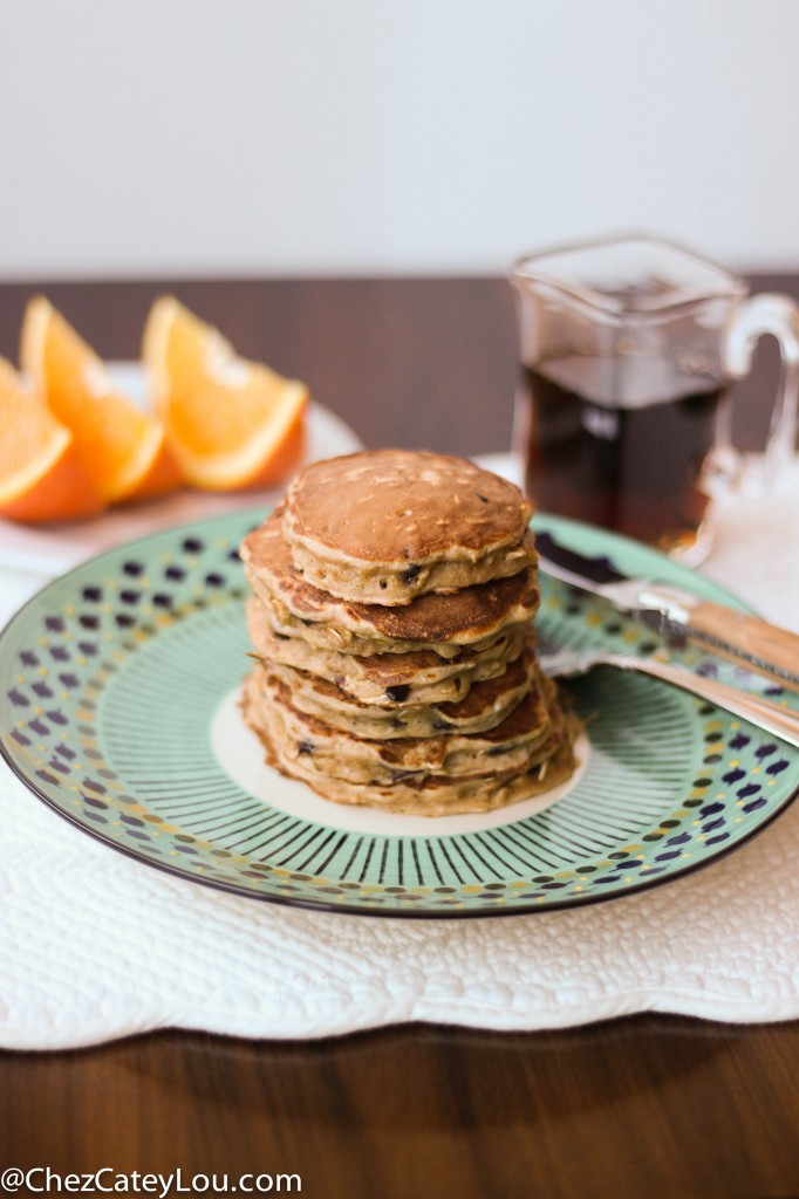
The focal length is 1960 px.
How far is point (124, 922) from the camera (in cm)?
47.6
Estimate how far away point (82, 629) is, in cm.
56.9
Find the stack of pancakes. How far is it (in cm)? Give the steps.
Position in the image: (403, 637)
Opposite edges: (346, 457), (457, 809)
Apparent size = √((457 − 346)² + (809 − 457)²) = 369 px
Real size ≈ 9.5 cm
Depth = focal length × real size ÷ apparent size = 1960 × 9.5 ÷ 369 = 50.5 cm
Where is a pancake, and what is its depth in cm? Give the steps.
Position in the image: (420, 783)
Opposite edges: (266, 756), (564, 781)
Apparent size = √((564 − 266)² + (781 − 756)²) = 299 px
Real size ≈ 7.8 cm
Depth = focal length × real size ÷ apparent size = 1960 × 7.8 ÷ 299 = 51.1 cm
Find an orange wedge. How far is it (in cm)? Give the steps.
Position in the image: (96, 409)
Opposite edges: (27, 308), (154, 493)
Apparent size = √((154 − 27)² + (493 − 308)²) = 224 px
Real size ≈ 8.0 cm
Depth = focal length × real size ÷ apparent size = 1960 × 8.0 ÷ 224 = 70.0 cm
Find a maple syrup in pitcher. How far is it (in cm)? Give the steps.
Position in the image: (617, 444)
Opposite edges: (521, 389), (707, 497)
Apparent size = √((707 − 521)² + (497 − 389)²) = 215 px
Real size ≈ 7.1 cm
Depth = focal length × real size ÷ apparent size = 1960 × 7.1 ÷ 215 = 64.7 cm
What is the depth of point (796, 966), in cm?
46.4
